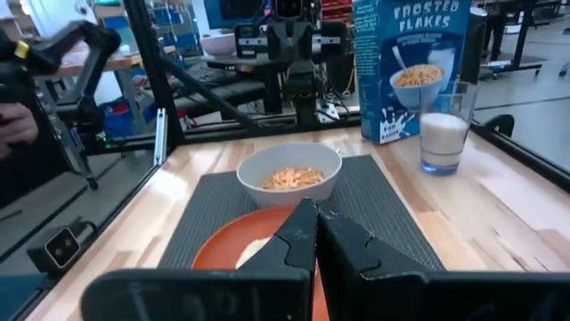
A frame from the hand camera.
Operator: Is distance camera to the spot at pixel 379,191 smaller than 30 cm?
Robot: No.
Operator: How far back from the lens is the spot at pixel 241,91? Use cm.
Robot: 110.3 cm.
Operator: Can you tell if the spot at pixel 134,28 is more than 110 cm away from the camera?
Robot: No.
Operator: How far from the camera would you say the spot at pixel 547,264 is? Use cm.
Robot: 31.7 cm.
